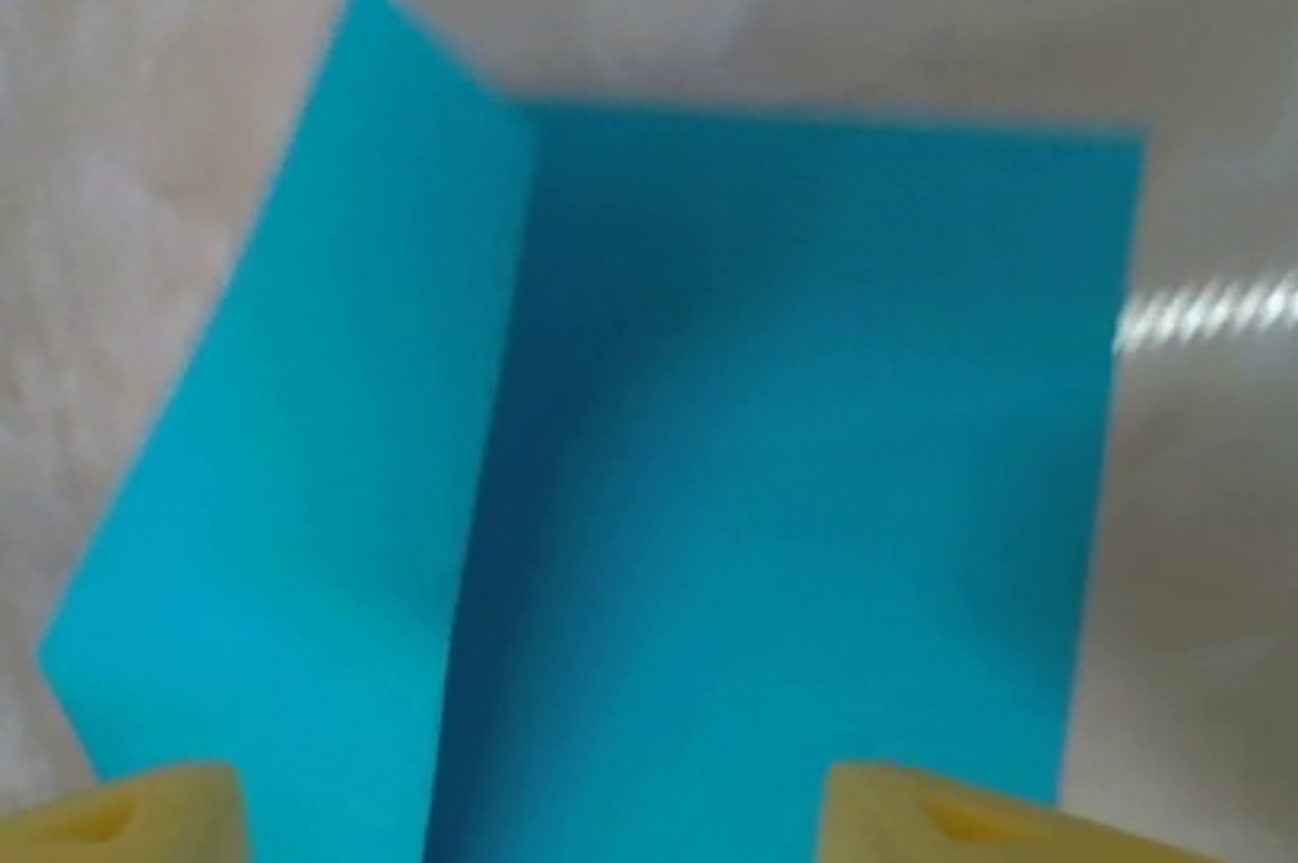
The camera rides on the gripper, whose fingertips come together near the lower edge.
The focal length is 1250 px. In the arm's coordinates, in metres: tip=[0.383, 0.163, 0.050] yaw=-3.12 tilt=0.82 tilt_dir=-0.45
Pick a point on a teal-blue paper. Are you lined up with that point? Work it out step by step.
Teal-blue paper: at (658, 423)
Where the gripper would land if it went straight down: (809, 680)
Error right in the image ≈ -0.017 m
Error up in the image ≈ 0.023 m
Image right, in the arm's axes = (cos(yaw), sin(yaw)) = (cos(-3.12), sin(-3.12)) = (-1.000, -0.022)
Image up, in the arm's axes = (-sin(yaw), cos(yaw)) = (0.022, -1.000)
Move = error right · image right + error up · image up = -0.017 · (-1.000, -0.022) + 0.023 · (0.022, -1.000) = (0.018, -0.023) m
Target = tip + move = (0.383, 0.163) + (0.018, -0.023) = (0.401, 0.140) m
Distance to move = √(0.018² + (-0.023)²) = 0.029 m
Lined up (within 0.02 m)? 0.029 ≥ 0.02, so no
